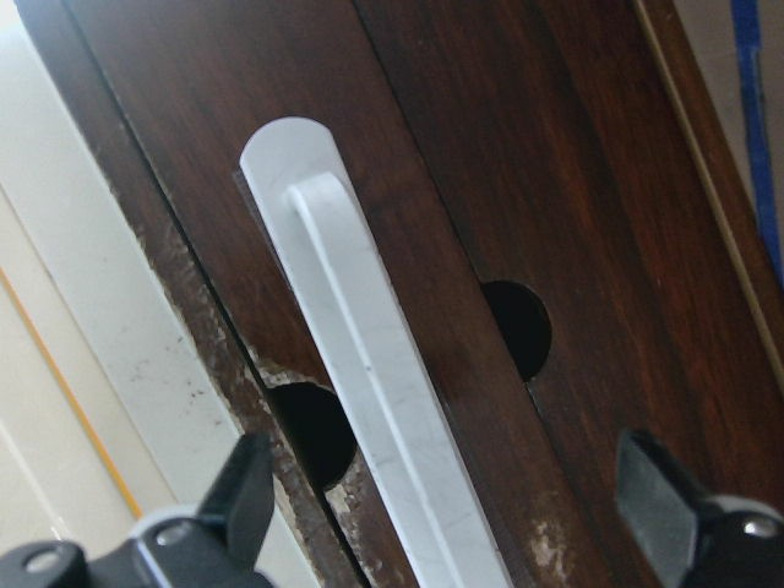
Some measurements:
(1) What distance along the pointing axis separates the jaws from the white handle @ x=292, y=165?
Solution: Approximately 0.030 metres.
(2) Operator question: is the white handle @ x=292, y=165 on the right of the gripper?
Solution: Nope.
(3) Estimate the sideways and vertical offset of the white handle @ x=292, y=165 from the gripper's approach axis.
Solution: Left by 0.046 metres, up by 0.072 metres.
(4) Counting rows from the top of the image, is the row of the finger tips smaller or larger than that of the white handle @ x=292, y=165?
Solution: Larger.
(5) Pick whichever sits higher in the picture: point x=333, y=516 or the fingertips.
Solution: The fingertips.
